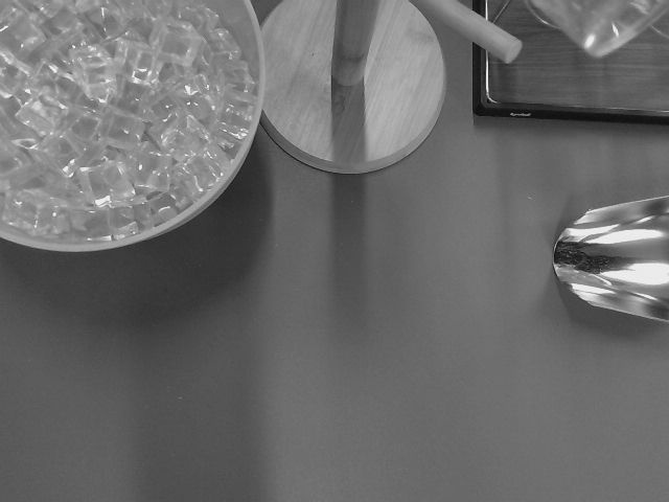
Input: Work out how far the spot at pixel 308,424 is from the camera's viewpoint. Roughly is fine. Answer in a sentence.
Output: In camera coordinates, the spot at pixel 308,424 has a depth of 35 cm.
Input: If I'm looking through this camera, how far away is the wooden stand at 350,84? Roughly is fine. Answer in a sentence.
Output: The depth of the wooden stand at 350,84 is 36 cm.
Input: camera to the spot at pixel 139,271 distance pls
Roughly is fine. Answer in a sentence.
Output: The spot at pixel 139,271 is at a depth of 35 cm.
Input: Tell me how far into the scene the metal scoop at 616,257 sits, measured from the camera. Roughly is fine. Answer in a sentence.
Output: The distance between the camera and the metal scoop at 616,257 comes out to 35 cm.
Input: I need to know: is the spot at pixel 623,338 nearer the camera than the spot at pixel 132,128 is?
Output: no
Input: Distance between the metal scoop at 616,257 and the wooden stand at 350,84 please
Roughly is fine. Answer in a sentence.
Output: The distance of the metal scoop at 616,257 from the wooden stand at 350,84 is about 23 cm.
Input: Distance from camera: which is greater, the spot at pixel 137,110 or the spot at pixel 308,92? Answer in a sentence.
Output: Of the spot at pixel 137,110 and the spot at pixel 308,92, the more remote from the camera is the spot at pixel 308,92.
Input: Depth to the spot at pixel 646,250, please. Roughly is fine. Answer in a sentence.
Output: The spot at pixel 646,250 sits 35 cm from the camera.
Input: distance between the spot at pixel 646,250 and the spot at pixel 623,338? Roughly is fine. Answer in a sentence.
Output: As the crow flies, the spot at pixel 646,250 to the spot at pixel 623,338 is 7 cm.
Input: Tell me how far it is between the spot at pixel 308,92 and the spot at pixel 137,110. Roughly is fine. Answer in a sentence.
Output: distance from the spot at pixel 308,92 to the spot at pixel 137,110 is roughly 12 cm
